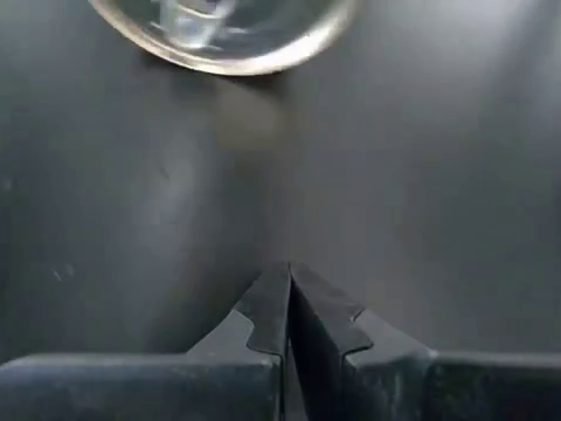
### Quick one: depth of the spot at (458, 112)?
6 inches

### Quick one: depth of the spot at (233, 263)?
5 inches

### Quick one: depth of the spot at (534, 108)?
7 inches

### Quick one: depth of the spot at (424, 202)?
6 inches

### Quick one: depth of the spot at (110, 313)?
4 inches

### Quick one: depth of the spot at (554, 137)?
7 inches

